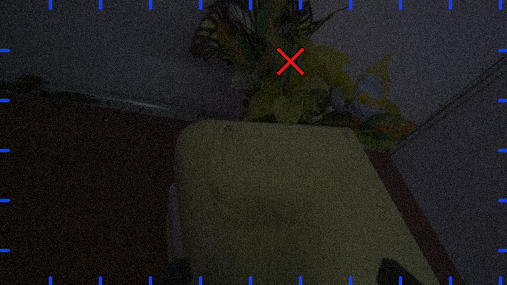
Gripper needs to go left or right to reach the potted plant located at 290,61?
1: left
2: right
2
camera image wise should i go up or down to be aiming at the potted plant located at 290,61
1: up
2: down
1
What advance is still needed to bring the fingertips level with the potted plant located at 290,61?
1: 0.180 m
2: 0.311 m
1
